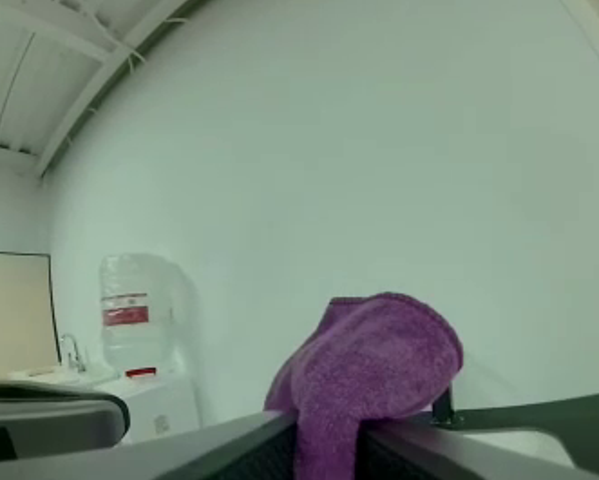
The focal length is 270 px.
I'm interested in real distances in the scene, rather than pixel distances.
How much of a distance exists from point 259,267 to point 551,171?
90.5cm

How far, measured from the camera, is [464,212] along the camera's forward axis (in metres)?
0.64

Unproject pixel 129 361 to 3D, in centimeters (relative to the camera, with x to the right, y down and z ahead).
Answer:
(-67.1, 45.0, 91.2)

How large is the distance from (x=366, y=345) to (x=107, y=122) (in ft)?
8.03

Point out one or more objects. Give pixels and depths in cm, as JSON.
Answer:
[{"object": "cloth", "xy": [357, 413], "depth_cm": 7.6}]

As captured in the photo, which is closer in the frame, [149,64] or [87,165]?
[149,64]

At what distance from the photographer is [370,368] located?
83 millimetres

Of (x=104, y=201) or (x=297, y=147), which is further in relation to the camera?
(x=104, y=201)

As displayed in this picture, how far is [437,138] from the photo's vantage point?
2.281 ft

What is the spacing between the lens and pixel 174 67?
142.0cm

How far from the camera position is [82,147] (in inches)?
80.86

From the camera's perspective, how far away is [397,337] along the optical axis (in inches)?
3.45

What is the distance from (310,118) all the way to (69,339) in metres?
2.18

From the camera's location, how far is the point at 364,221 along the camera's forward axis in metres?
0.77

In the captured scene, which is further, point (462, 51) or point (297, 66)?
point (297, 66)

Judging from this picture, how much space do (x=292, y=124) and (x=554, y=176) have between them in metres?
0.81

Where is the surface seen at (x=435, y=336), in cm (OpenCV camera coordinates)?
(4.9, 3.4, 8.8)

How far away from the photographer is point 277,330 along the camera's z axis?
855mm
